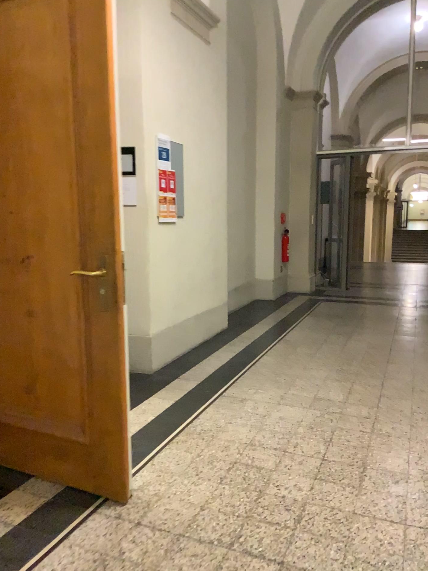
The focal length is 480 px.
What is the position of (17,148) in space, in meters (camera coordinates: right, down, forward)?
(-0.87, -0.61, 2.13)

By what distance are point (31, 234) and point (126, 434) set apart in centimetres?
101

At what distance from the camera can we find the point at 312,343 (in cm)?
460

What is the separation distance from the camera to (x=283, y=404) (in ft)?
10.4

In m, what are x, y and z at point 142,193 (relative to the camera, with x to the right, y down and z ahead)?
(-0.53, -0.68, 3.55)

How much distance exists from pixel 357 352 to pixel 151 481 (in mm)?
2618

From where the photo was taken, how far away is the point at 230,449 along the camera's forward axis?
256 cm

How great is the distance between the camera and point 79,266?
2.05 m

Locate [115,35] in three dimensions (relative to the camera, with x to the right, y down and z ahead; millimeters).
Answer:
(-662, -1680, 3209)

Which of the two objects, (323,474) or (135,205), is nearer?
(323,474)

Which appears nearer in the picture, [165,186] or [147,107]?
[147,107]

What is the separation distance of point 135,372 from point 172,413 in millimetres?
765

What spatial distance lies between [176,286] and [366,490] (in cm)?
241

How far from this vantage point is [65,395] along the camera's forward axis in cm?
220

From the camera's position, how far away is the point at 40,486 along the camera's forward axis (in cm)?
224

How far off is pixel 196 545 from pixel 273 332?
3.27m

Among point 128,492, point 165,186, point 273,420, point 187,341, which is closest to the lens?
point 128,492

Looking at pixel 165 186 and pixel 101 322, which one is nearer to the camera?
pixel 101 322

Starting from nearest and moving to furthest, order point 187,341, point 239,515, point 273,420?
point 239,515 < point 273,420 < point 187,341

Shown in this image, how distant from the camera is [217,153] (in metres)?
4.82

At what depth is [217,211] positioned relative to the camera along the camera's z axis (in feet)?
16.2

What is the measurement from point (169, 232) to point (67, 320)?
77.0 inches

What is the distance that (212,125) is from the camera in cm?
467
